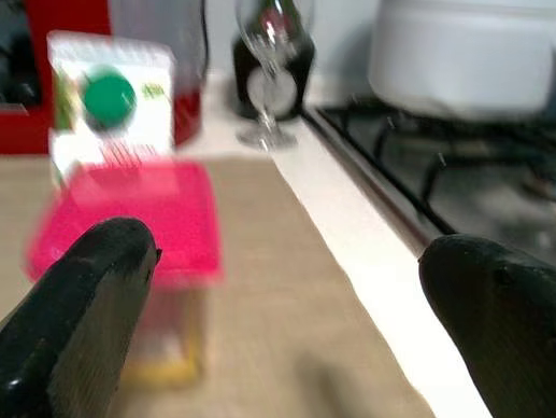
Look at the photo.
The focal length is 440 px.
[request] Let me know how far beyond the carton seen at x=108, y=105 the point at x=478, y=29 sits along the viewing direction. Use millimeters. Digits only.
[reply] 154
[request] Tell me how far it is between the carton seen at x=108, y=105 and the point at x=136, y=394. Use millimeters. Digits only.
[reply] 150
[request] the point at x=136, y=394 further from lens than the point at x=408, y=85
Write 1 for yes and 0 for no.
[reply] 0
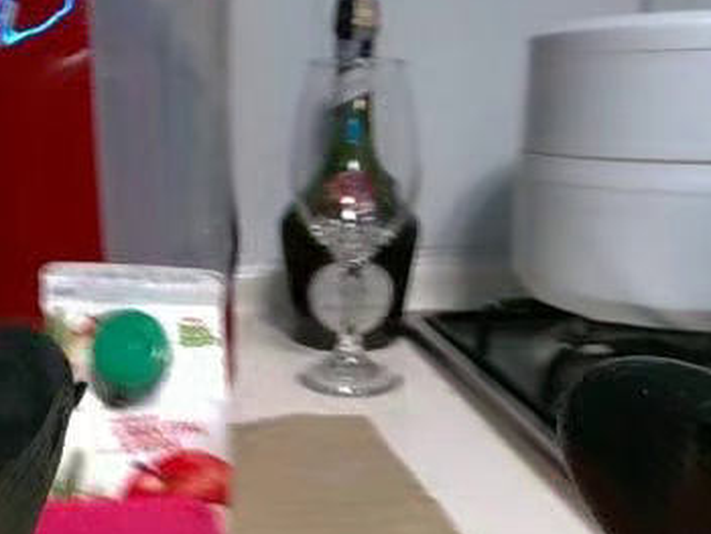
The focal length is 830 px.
[request] Let me know how far beyond the point at x=622, y=449 the point at x=535, y=157 sits along the viewing direction. Use millimeters. Digits only.
[reply] 449
[request] Tell me how far it is between the bottle seen at x=354, y=135 and the point at x=622, y=449. Use millimeters. Digits only.
[reply] 425
[request] the point at x=104, y=76 further from lens than the point at x=163, y=319
Write 1 for yes and 0 for no.
[reply] 1
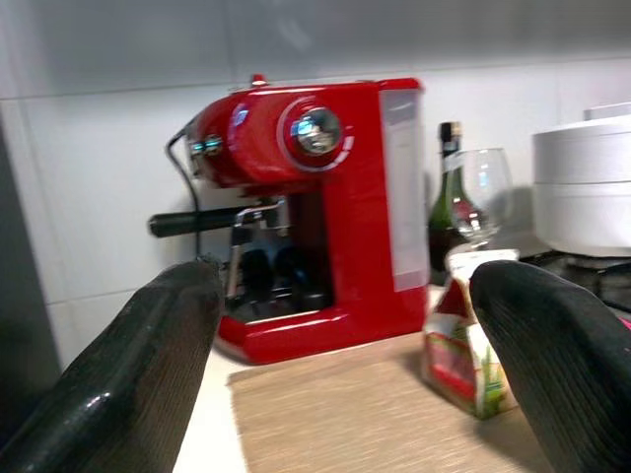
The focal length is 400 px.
[request] Let me know how far beyond the point at x=317, y=150 the dark bottle seen at x=449, y=197 sits along the viewing direction. Use millimeters. Digits only.
[reply] 189
[request] Tell me how far it is between the dark bottle seen at x=449, y=197 and the point at x=599, y=329. Use millimeters. Digits only.
[reply] 544
[request] the point at x=581, y=381 further from lens than the point at x=502, y=397
Write 1 for yes and 0 for no.
[reply] 0
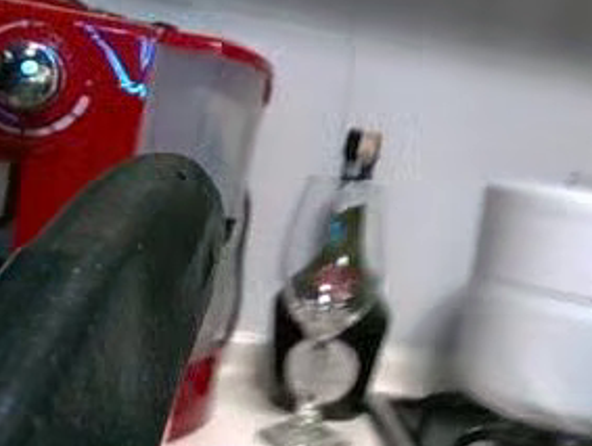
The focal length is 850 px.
[request] Let me know how far beyond the white pot seen at x=584, y=310 the point at x=216, y=403 sits along the viewing direction. Use millimeters. Digits only.
[reply] 137
[request] Tell me how far it is between the point at x=360, y=237 and the point at x=471, y=11. Use millimeters. Digits only.
[reply] 279
